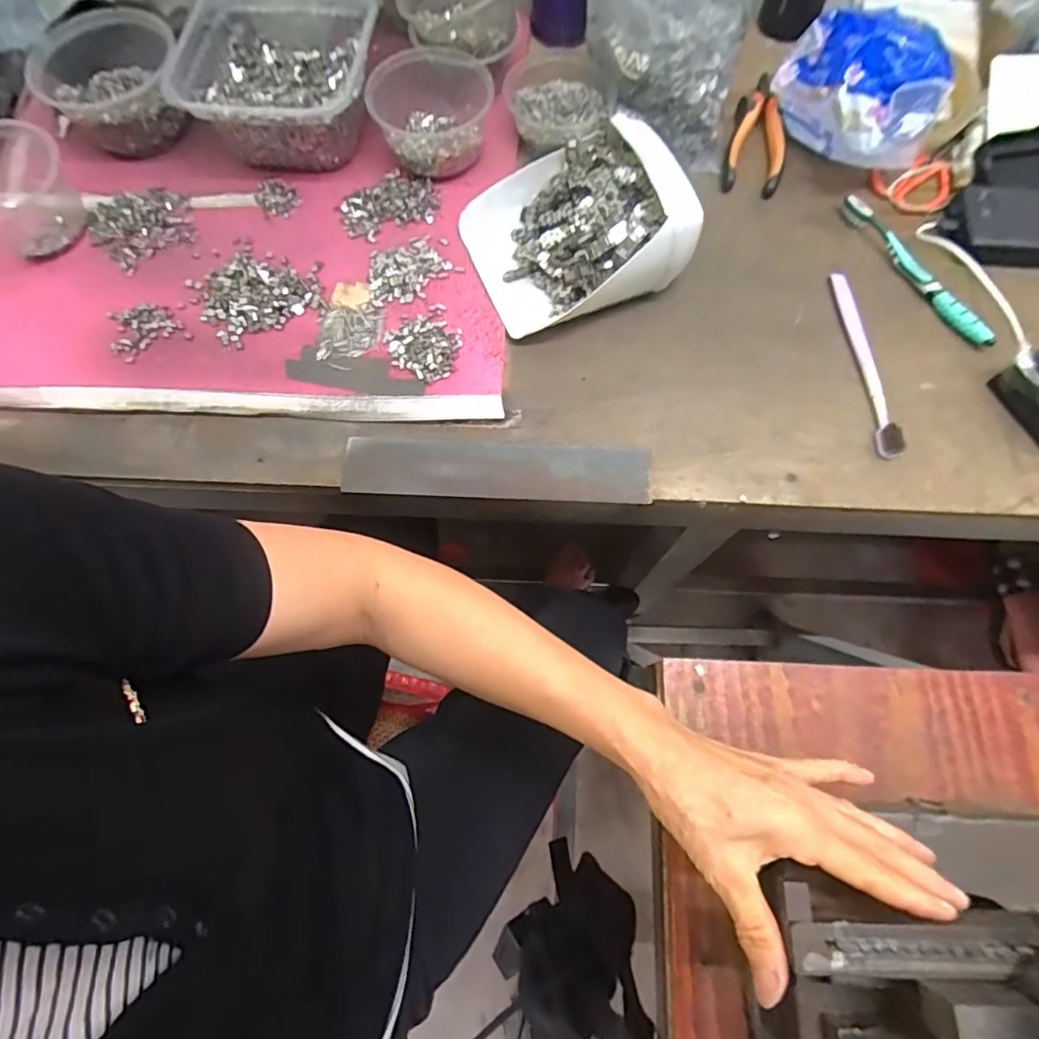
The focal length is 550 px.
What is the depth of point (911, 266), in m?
0.492
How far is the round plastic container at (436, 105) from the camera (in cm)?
53.1
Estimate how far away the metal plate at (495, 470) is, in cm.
45.0
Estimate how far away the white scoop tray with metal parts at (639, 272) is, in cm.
47.6
